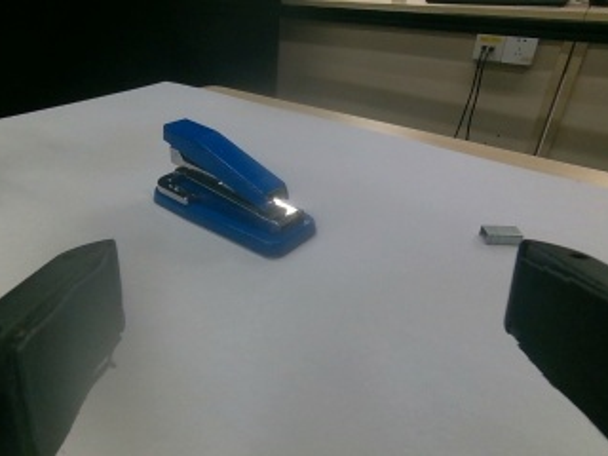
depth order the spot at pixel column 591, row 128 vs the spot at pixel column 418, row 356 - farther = The spot at pixel column 591, row 128
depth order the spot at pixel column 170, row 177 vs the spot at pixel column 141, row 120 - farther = The spot at pixel column 141, row 120
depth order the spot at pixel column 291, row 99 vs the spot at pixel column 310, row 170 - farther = The spot at pixel column 291, row 99
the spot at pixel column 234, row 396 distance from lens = 18 centimetres
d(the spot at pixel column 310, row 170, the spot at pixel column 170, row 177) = 13 centimetres
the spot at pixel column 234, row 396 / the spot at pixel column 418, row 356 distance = 9 centimetres
